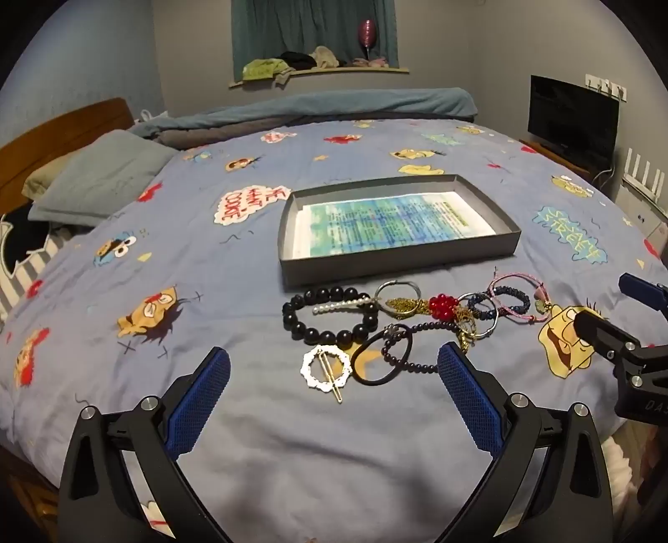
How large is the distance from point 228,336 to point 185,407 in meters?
0.17

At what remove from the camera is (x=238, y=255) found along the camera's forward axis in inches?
13.42

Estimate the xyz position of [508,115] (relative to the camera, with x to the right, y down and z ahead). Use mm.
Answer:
(1378, -1263, 1370)

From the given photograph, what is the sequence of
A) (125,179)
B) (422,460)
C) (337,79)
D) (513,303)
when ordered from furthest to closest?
(337,79), (125,179), (513,303), (422,460)

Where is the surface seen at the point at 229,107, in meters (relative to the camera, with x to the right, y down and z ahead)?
(-0.558, -0.901, 1.086)

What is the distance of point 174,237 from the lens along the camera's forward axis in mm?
394

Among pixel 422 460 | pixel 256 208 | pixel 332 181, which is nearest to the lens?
pixel 422 460

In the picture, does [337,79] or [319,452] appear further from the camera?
[337,79]

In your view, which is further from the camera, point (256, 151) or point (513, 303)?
point (256, 151)

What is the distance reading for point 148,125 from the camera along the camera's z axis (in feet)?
3.03

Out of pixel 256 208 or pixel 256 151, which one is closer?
pixel 256 208

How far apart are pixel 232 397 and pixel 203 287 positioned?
6.49 inches

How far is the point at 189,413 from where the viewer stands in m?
0.07

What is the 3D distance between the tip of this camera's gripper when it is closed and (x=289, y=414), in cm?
9.2

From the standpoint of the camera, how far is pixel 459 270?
267mm

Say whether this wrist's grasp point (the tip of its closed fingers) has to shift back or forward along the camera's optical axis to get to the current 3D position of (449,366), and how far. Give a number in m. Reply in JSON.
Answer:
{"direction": "back", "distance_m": 0.034}

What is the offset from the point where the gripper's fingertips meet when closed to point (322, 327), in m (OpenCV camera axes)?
(-0.010, 0.013, 0.107)

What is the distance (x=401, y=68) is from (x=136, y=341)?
2.62 m

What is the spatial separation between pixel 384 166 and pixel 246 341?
0.48 m

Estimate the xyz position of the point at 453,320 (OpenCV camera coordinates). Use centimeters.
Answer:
(11.1, 4.2, 21.8)

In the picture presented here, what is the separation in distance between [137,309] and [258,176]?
0.44m

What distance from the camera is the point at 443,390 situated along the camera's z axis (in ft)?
0.58

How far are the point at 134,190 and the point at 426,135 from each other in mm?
994

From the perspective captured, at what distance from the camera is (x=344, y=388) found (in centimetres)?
19.1

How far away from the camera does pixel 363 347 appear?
215 mm

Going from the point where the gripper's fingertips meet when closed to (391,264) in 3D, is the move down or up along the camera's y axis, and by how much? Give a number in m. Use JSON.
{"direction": "up", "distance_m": 0.046}

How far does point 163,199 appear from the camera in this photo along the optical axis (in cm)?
54.0
